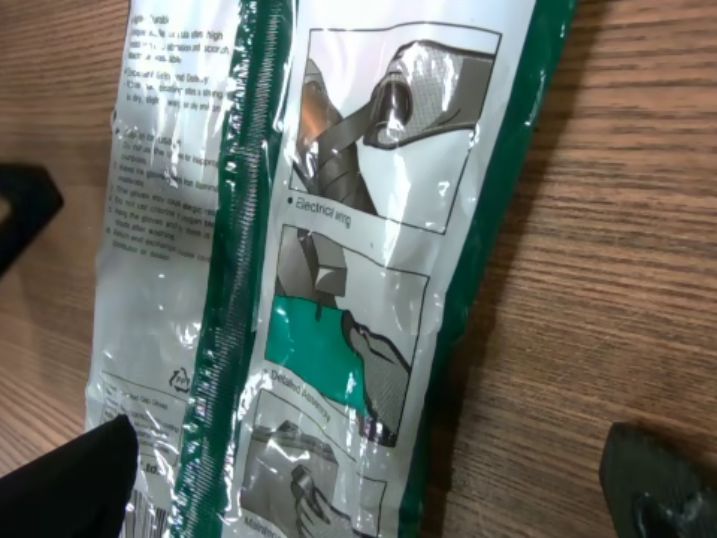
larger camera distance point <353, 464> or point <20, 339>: Point <20, 339>
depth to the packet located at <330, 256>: 11.4 cm
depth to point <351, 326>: 10.9 cm
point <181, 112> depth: 14.0 cm
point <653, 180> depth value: 8.9 cm
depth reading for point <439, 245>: 9.6 cm
